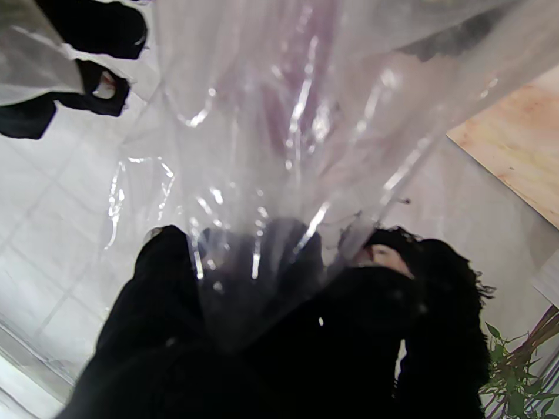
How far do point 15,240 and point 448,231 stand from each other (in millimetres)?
645

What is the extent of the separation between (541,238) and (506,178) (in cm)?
11.8

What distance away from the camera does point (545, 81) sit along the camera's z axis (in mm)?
256

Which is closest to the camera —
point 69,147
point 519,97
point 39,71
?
point 39,71

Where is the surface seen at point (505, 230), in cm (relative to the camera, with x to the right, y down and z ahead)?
(34.4, 3.2, 48.8)

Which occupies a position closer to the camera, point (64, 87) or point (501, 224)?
point (64, 87)

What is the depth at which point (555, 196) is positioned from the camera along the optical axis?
0.403 m

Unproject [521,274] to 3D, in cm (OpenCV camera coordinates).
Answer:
(37.1, 10.0, 49.0)

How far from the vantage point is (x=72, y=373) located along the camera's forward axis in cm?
47.3

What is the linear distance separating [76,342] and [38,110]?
48.5 centimetres

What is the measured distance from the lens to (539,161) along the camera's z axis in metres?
0.359

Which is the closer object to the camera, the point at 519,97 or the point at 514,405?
the point at 519,97

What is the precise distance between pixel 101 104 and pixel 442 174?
1.546 feet

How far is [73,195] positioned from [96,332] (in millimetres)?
205

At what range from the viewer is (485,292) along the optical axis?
48.8cm

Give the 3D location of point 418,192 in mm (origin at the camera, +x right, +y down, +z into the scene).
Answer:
(206, -25, 478)

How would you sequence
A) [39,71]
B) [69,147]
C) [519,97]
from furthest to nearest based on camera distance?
[69,147], [519,97], [39,71]

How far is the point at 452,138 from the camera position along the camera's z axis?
1.543ft

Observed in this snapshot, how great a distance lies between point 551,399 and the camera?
0.488 m

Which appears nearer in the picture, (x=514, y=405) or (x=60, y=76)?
(x=60, y=76)

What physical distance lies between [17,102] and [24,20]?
1.00 inches

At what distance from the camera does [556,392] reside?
0.489 meters

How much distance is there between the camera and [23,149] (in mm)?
460
